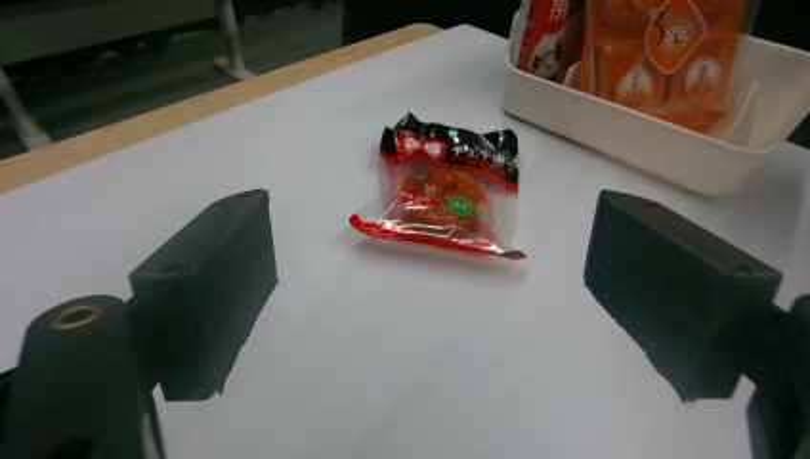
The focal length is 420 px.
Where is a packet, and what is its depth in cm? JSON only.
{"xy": [660, 52], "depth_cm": 34.8}
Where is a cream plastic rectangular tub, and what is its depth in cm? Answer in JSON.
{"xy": [707, 163], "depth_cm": 32.4}
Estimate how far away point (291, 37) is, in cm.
215.5
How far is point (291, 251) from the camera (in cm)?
27.2
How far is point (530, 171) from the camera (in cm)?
35.7
